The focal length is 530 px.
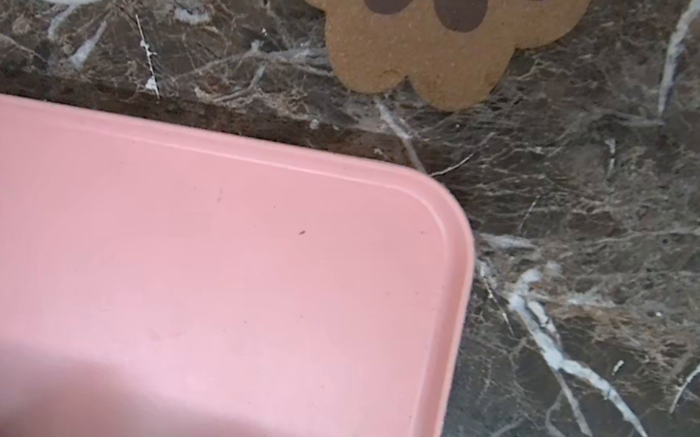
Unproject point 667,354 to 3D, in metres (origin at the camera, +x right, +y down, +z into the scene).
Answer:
(0.123, 0.050, 0.237)

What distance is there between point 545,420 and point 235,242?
14.7cm

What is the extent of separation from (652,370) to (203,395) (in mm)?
187

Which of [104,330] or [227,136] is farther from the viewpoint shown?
[104,330]

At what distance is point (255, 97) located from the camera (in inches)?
8.79

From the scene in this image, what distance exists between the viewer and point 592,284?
0.765ft

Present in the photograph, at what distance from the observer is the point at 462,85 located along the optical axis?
21.7 cm

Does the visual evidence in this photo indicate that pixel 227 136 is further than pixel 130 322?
No

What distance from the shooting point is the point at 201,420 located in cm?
23.9

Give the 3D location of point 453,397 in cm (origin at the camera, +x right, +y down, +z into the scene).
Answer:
(4.2, 7.1, 23.9)

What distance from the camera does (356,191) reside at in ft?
0.73

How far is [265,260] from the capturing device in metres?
0.23

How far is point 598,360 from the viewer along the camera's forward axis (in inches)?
9.34

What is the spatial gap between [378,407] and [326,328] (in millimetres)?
39

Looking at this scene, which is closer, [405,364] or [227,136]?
[227,136]

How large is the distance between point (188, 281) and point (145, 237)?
2.6cm

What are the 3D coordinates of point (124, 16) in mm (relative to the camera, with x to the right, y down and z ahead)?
(-99, -83, 218)

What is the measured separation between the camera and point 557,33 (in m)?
0.21

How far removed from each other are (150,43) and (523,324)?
193 millimetres

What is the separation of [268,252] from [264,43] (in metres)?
0.08

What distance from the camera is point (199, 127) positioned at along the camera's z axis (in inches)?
8.83
